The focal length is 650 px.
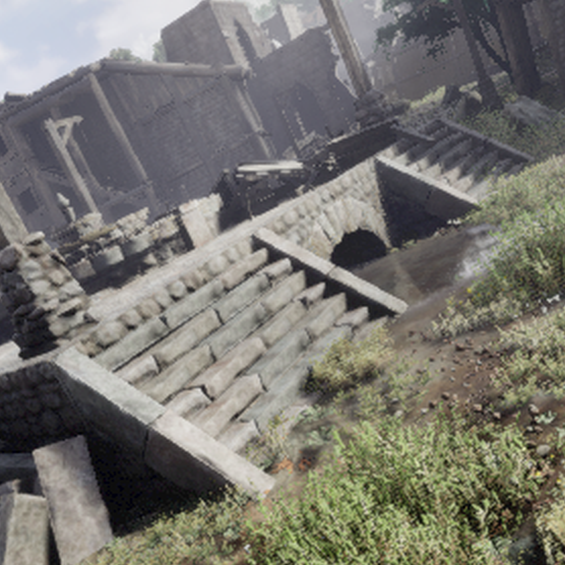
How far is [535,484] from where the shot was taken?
388 centimetres

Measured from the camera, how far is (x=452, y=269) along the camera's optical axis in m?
9.24

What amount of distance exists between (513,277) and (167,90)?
88.2ft

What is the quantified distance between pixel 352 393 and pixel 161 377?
1923mm

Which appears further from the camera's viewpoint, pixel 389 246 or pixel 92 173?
pixel 92 173

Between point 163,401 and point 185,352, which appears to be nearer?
point 163,401

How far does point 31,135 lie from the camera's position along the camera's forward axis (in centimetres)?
3198

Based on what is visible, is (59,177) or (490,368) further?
(59,177)

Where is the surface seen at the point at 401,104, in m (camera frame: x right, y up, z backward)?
(7.53, 11.15, -43.27)

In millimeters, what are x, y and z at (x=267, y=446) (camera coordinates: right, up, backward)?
(-147, -1544, -5953)

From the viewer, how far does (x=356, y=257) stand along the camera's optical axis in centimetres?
1229

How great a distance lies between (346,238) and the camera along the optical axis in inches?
462

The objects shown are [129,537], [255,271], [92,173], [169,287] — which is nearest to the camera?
[129,537]

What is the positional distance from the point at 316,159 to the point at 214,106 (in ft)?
62.7

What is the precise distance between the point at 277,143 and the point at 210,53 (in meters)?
7.11

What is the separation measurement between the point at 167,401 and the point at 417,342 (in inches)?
108

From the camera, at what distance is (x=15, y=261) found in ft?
22.6

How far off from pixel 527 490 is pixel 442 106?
124ft

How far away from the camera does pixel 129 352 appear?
262 inches

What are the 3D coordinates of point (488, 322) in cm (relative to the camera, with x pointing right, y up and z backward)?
(211, -43, -676)

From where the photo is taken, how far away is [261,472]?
5598 mm

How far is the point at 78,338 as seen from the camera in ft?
21.4

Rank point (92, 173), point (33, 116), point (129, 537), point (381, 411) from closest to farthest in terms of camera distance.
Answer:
point (129, 537)
point (381, 411)
point (33, 116)
point (92, 173)
